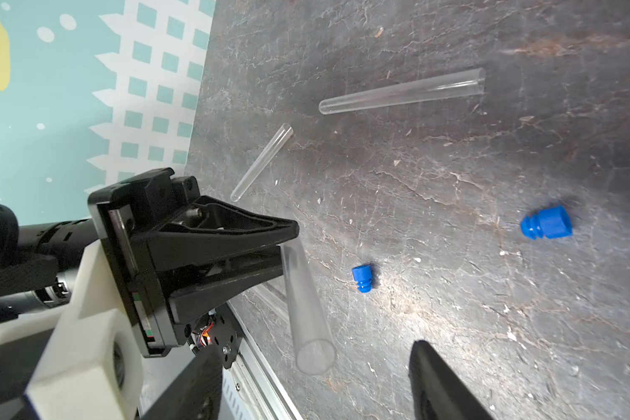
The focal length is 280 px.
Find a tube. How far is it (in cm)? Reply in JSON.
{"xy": [463, 83], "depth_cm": 19.6}
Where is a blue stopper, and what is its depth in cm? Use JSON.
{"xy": [550, 223], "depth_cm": 15.5}
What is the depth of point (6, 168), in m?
0.482
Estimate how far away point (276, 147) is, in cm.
35.7
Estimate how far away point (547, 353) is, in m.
0.165
